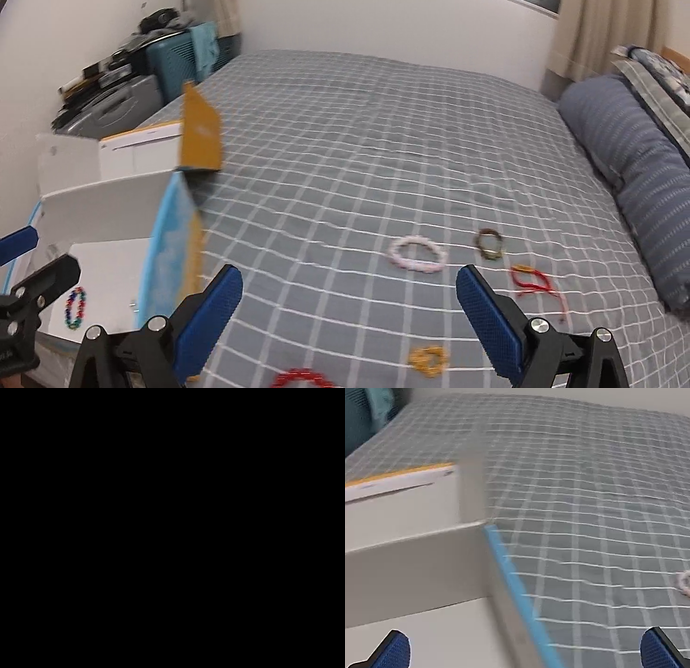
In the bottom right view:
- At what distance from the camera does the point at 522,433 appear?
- 0.903 metres.
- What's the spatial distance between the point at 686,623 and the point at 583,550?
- 0.203 metres.
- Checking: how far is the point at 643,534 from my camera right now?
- 0.505 metres.
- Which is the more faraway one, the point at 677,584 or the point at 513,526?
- The point at 513,526.
